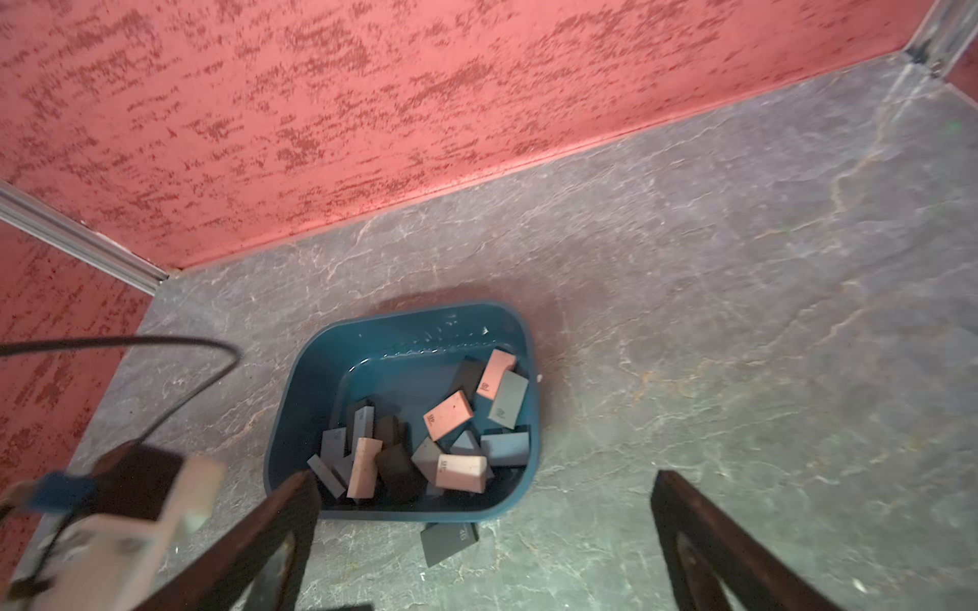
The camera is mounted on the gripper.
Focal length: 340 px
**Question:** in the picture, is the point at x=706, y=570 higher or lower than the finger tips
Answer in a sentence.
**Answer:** In the picture, the point at x=706, y=570 appears lower than the finger tips.

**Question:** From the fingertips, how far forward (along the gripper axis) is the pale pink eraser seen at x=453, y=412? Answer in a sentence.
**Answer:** In the gripper's forward direction, the gap from the tips to the pale pink eraser seen at x=453, y=412 measures 17.9 centimeters.

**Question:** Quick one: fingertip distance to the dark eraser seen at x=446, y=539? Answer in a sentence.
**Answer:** The dark eraser seen at x=446, y=539 is located 23.1 centimeters from the end effector's fingertips.

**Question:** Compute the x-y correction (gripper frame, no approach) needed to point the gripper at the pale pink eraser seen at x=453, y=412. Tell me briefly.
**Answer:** Go 2.9 centimeters to the left and 14.3 centimeters down.

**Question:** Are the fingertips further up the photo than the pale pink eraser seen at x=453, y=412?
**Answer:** No.

